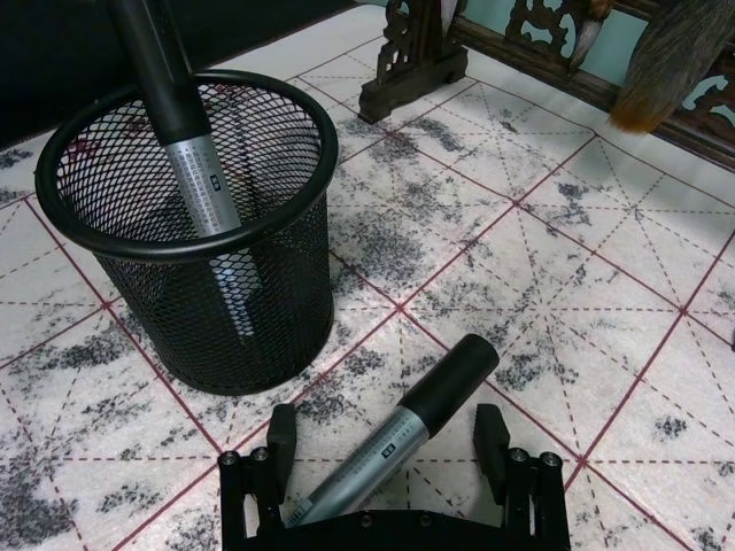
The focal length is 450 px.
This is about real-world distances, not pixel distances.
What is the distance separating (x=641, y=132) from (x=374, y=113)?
0.526 feet

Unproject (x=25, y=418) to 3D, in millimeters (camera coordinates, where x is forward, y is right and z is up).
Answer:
(181, -139, -57)

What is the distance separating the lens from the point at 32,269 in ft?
0.73

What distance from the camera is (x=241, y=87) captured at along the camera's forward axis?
6.74 inches

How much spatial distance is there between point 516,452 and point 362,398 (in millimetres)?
73

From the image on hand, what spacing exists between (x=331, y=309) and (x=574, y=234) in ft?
0.47

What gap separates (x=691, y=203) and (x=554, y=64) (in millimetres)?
119

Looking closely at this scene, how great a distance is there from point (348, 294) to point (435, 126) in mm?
149

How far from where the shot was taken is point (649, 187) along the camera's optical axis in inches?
10.80

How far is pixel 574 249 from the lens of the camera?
0.24 meters

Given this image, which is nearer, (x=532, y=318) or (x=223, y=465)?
(x=223, y=465)

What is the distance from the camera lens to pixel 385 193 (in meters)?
0.27

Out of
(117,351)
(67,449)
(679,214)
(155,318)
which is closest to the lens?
(155,318)

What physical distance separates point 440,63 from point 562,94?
3.80 inches

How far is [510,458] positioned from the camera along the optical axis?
0.14 m

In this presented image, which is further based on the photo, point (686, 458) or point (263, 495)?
point (686, 458)

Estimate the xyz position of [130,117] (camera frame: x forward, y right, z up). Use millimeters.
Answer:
(163, -87, 58)

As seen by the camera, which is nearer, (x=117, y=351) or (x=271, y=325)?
(x=271, y=325)

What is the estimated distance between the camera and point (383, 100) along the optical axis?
301 millimetres

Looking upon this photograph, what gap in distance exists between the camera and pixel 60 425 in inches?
7.08

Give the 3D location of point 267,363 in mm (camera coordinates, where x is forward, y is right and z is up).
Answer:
(178, -40, -34)

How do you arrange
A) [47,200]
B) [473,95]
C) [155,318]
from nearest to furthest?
1. [47,200]
2. [155,318]
3. [473,95]

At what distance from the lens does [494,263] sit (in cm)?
23.7
